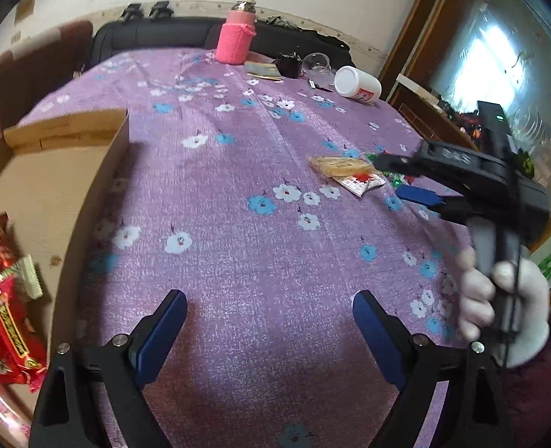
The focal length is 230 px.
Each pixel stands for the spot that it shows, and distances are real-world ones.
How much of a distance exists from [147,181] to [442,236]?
14.00 inches

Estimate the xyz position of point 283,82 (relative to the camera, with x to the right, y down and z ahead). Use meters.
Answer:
(0.021, -0.317, 0.437)

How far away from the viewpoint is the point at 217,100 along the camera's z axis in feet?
0.932

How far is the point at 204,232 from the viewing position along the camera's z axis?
0.512 feet

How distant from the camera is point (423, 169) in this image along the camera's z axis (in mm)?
160

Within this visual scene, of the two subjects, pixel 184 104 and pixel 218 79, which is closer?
pixel 184 104

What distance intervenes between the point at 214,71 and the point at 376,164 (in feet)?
1.301

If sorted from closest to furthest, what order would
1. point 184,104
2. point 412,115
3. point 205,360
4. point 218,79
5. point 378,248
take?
point 205,360 < point 378,248 < point 184,104 < point 218,79 < point 412,115

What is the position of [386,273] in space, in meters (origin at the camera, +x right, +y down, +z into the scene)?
(0.099, 0.044, 0.182)

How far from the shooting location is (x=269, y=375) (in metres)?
0.109

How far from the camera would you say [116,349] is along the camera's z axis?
5.7 cm

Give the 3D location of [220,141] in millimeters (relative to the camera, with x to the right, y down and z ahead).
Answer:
(-56, -86, 219)

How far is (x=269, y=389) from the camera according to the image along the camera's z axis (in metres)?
0.103

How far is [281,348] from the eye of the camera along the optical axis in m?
0.121

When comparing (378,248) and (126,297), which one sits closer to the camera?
(126,297)

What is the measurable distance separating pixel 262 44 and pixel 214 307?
151.4 cm

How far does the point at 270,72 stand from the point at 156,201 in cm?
43.8

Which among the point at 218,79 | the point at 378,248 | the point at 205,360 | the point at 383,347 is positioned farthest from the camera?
the point at 218,79

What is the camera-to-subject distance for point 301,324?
0.134 meters

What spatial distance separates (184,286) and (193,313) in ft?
0.059

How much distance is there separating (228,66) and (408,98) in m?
1.219

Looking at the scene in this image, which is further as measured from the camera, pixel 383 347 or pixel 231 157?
pixel 231 157

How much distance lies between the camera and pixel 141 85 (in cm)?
26.8
